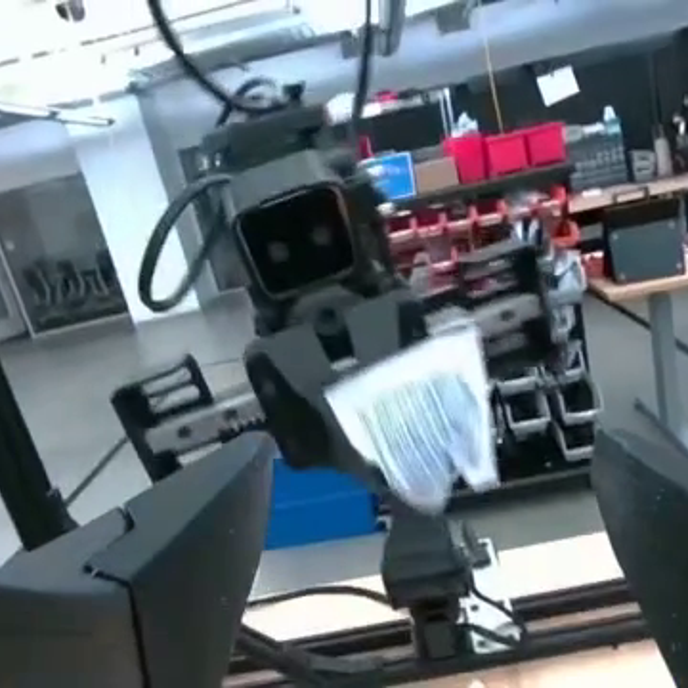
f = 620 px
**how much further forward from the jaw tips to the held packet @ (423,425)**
Estimated 2.8 in.

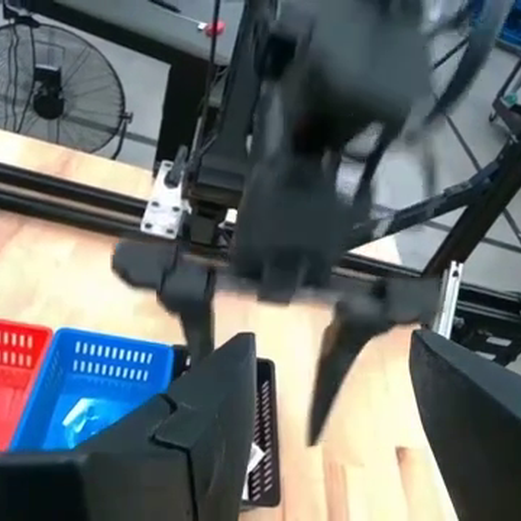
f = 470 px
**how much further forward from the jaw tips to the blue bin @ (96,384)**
Estimated 12.4 in.

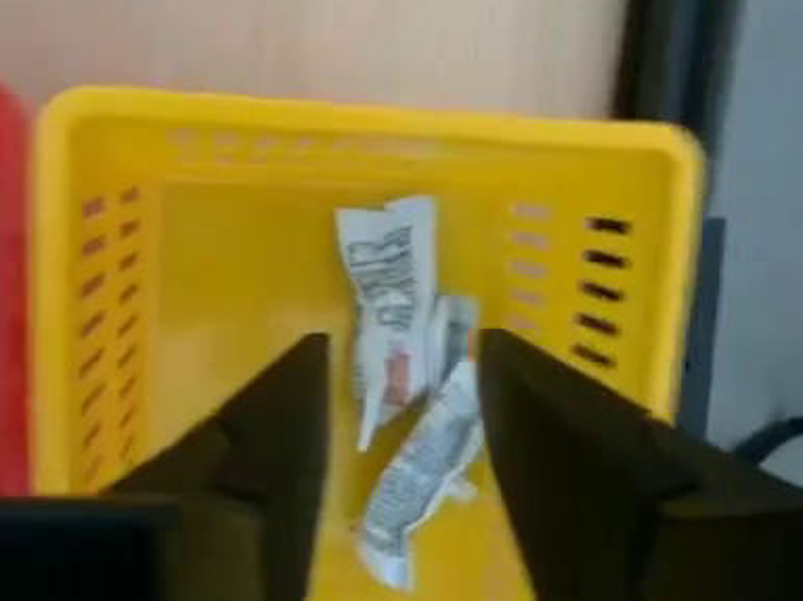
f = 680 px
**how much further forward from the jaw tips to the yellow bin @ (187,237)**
Estimated 2.1 in.

